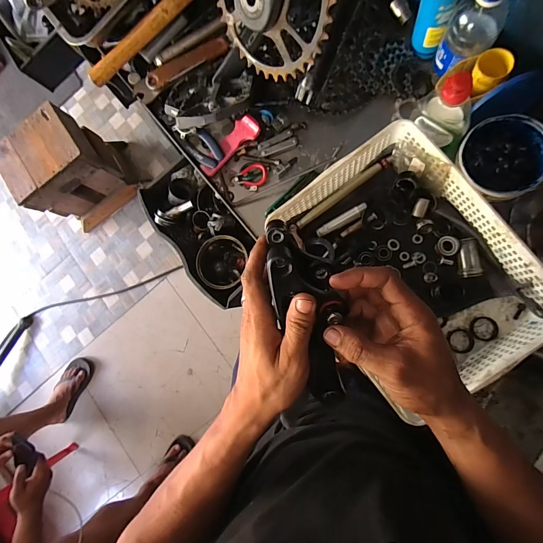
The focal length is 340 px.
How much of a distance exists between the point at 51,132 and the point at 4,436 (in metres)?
0.962

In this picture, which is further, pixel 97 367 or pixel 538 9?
pixel 97 367

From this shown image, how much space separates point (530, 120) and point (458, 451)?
391mm

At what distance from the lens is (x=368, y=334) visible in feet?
1.096

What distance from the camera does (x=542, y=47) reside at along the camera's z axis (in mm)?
409

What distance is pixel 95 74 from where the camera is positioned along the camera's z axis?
22.50 inches

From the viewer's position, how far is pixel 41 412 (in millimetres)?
1368

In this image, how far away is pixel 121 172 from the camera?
1.419m

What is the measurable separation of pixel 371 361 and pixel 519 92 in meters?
0.422

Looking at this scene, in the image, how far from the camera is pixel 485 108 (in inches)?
17.22

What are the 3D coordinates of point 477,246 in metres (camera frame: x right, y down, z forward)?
(0.288, -0.035, 0.474)

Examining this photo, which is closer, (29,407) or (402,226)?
(402,226)

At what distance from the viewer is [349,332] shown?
286 mm

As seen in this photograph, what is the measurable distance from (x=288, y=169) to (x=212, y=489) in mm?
450

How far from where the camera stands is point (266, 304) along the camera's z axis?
307 mm

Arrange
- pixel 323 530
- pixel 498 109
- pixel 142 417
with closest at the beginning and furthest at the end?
1. pixel 323 530
2. pixel 498 109
3. pixel 142 417

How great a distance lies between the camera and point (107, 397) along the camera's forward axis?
4.811ft

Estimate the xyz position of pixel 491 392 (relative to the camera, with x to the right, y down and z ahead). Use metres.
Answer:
(0.309, 0.169, 0.479)

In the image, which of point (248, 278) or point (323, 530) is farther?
point (248, 278)

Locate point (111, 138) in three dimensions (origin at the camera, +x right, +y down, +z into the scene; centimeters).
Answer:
(-73.6, -61.3, 154.2)

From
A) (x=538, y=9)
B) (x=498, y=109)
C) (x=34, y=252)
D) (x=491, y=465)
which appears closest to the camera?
(x=491, y=465)

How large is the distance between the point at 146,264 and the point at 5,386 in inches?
35.68

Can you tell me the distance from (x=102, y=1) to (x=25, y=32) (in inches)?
31.54
